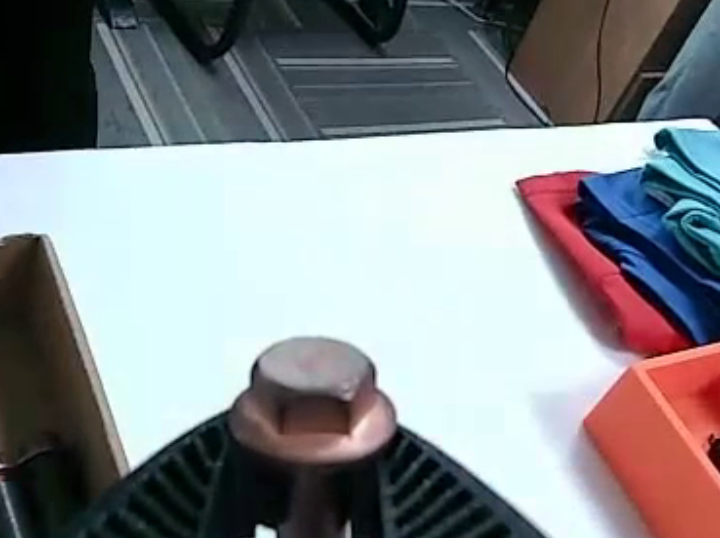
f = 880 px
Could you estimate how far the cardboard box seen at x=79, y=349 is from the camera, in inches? 13.9 inches
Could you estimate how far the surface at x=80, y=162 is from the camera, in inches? 19.4 inches
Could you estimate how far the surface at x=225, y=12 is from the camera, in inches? 72.9 inches
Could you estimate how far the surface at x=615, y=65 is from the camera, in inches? 70.5 inches
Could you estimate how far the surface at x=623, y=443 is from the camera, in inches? 17.0 inches
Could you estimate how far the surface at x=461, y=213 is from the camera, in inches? 21.9 inches
